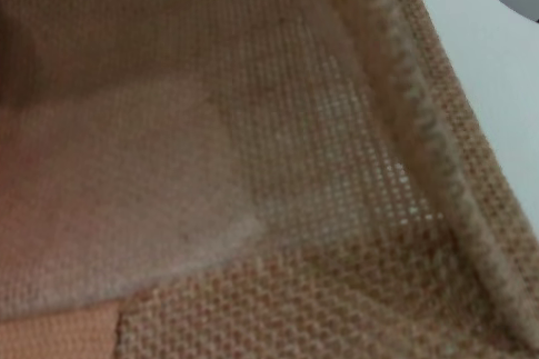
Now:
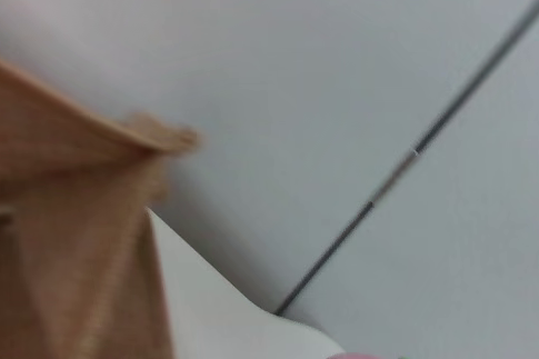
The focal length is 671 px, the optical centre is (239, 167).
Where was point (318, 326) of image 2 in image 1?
out of view
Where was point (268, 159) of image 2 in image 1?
out of view
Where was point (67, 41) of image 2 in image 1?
out of view
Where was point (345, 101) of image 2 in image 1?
out of view
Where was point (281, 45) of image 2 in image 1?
out of view
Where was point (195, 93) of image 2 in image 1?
out of view
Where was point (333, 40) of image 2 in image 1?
out of view
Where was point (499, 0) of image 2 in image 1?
out of view
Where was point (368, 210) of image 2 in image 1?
out of view
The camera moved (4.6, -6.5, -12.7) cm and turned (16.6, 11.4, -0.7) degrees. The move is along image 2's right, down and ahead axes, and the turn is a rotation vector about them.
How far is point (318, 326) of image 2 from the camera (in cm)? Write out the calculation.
In image 1: out of view, so can't triangulate
Depth: about 45.5 cm
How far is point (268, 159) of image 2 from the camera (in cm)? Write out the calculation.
In image 1: out of view, so can't triangulate
Depth: about 41.6 cm
